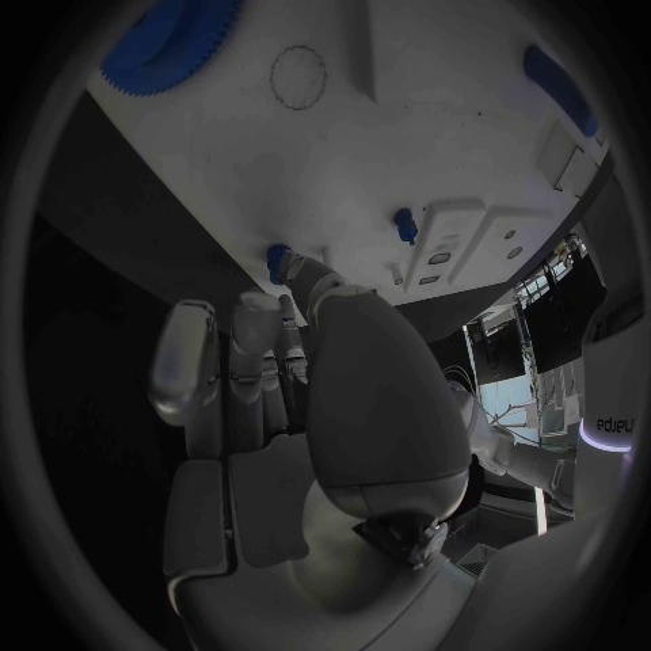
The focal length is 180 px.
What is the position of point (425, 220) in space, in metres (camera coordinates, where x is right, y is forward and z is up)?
(0.082, 0.122, 0.066)

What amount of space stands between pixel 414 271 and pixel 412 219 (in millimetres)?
60

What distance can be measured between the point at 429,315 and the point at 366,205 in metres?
0.30

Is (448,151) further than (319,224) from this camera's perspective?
No

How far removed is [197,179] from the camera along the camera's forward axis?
75 mm

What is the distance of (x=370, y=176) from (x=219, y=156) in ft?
0.28

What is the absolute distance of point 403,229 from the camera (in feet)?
0.38

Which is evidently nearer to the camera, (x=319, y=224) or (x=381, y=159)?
(x=381, y=159)

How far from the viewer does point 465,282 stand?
215mm

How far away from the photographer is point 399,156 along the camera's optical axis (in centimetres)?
8.1

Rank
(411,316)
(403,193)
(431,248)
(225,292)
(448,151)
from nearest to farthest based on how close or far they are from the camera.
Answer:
(448,151)
(403,193)
(431,248)
(225,292)
(411,316)

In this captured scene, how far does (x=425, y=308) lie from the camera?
299 mm

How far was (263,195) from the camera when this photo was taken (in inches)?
3.76

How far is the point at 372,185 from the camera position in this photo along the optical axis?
0.10 m

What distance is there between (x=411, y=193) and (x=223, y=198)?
122 millimetres

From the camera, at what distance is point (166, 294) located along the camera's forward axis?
16.2cm

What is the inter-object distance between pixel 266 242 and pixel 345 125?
0.279 feet

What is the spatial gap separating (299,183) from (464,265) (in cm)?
19.2

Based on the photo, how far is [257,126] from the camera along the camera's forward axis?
0.204 ft

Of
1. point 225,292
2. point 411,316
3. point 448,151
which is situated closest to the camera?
point 448,151

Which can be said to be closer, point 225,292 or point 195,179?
point 195,179

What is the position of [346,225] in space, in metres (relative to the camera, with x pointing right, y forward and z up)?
(0.018, 0.126, 0.059)

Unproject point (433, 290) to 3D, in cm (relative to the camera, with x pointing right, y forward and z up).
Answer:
(15.9, 23.0, 3.9)
